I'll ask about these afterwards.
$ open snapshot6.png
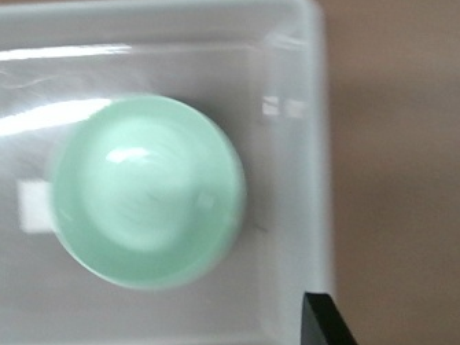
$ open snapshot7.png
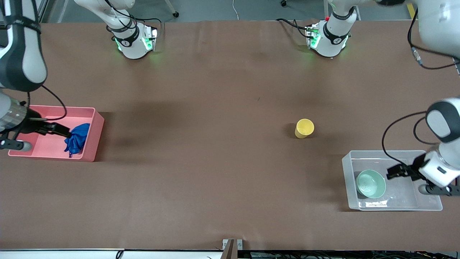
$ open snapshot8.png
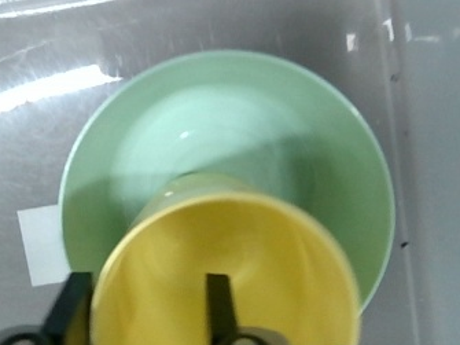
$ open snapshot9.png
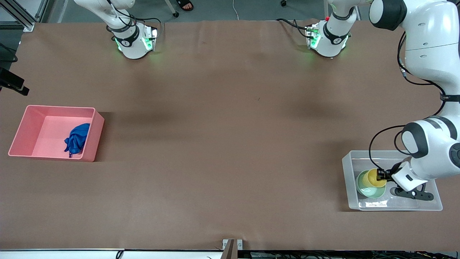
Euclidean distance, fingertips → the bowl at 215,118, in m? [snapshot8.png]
0.094 m
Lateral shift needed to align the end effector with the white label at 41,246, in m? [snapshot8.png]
left by 0.051 m
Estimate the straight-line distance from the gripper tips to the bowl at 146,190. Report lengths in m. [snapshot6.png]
0.209 m
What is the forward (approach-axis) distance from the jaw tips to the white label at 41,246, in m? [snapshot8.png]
0.072 m
